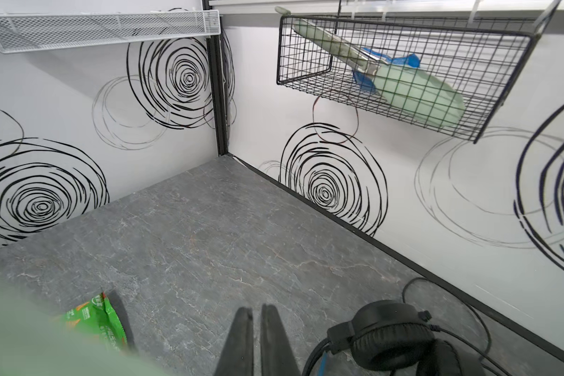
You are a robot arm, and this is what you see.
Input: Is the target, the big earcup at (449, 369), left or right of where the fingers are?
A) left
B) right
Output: B
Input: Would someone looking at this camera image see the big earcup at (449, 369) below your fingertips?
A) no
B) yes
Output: B
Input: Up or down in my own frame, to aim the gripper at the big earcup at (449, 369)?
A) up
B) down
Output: B
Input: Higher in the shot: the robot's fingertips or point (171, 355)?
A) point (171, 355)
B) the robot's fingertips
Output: B
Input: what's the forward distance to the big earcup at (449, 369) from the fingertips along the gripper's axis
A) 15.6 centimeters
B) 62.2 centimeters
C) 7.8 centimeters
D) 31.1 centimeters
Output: C
